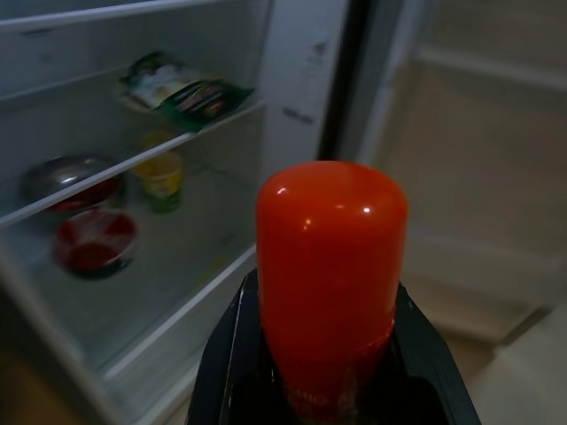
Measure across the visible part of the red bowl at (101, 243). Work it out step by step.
Physical size ≈ 12.6 cm
Endpoints: (57, 236), (132, 248)
Size in the image = √((132 − 57)² + (248 − 236)²) = 76 px
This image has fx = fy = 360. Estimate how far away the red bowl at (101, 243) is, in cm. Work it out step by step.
Depth = focal length × physical size ÷ size in the image = 360 × 12.6 ÷ 76 = 59.7 cm
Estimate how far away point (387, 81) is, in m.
0.540
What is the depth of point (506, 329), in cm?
93.5
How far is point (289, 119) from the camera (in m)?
0.685
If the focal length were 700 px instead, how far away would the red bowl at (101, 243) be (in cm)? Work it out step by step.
Depth = focal length × physical size ÷ size in the image = 700 × 12.6 ÷ 76 = 116.1 cm
